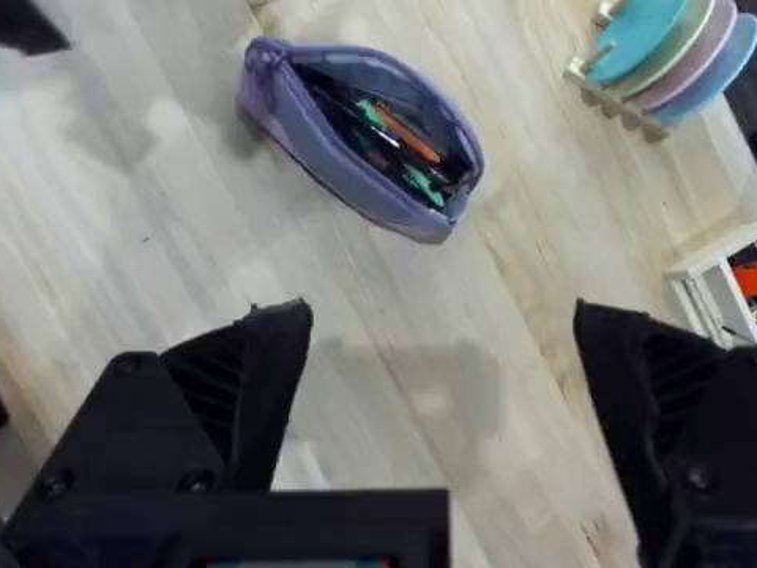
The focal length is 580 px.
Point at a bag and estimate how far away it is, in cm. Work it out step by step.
Location: (379, 136)
Opposite edges: (251, 45), (466, 198)
Apparent span = √((466 − 251)² + (198 − 45)²) = 264 px
Actual span ≈ 20.7 cm
Depth = focal length × actual span / apparent span = 580 × 20.7 / 264 = 45.5 cm
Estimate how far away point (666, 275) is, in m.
0.584
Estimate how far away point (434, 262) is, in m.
0.535
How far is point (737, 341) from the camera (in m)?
0.582
